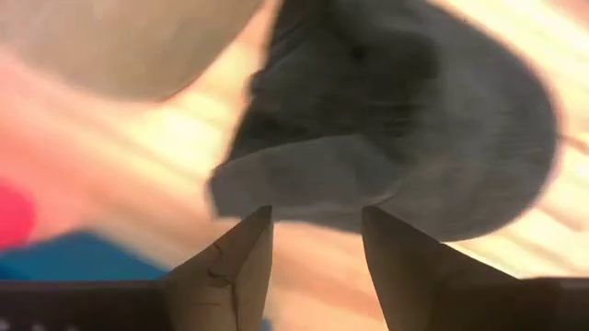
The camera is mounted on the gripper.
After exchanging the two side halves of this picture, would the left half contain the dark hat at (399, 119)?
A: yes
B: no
A

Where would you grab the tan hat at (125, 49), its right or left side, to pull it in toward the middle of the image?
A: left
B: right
B

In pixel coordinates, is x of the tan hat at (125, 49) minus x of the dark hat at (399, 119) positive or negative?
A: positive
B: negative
B

